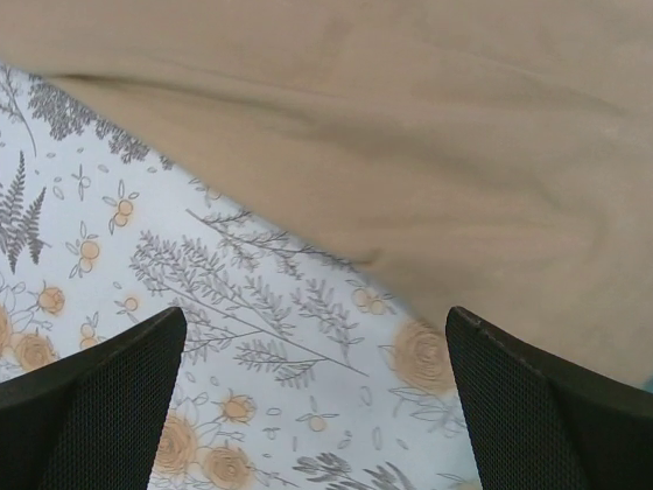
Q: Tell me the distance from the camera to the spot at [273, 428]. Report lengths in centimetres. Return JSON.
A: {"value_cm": 26.1}
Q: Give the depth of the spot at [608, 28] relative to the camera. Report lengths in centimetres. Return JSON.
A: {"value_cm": 21.8}
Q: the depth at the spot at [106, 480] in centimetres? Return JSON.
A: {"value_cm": 9.3}
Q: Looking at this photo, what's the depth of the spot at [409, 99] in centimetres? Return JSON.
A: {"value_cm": 23.7}
